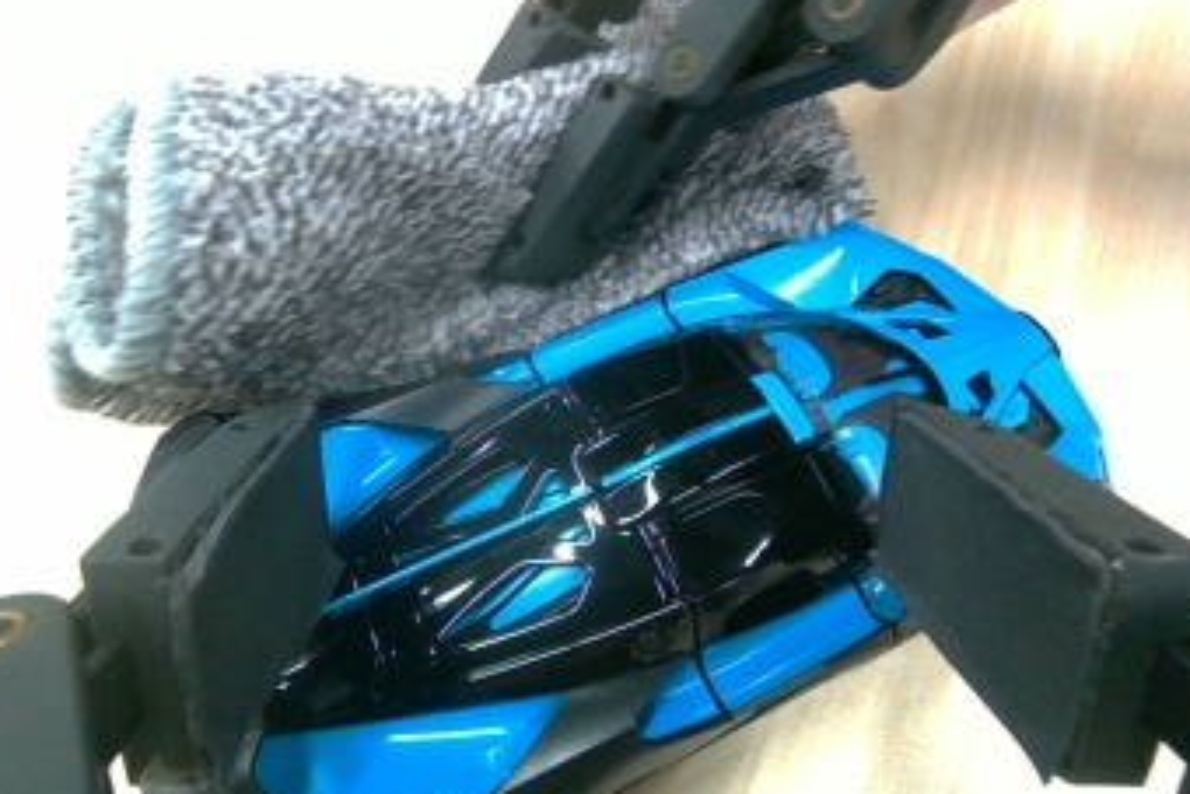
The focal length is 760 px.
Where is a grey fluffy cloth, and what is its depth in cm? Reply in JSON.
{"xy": [299, 204], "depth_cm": 9.9}
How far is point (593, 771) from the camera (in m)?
0.09
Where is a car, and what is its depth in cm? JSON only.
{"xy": [603, 494], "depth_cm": 10.2}
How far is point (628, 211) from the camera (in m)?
0.12
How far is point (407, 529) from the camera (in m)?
0.10
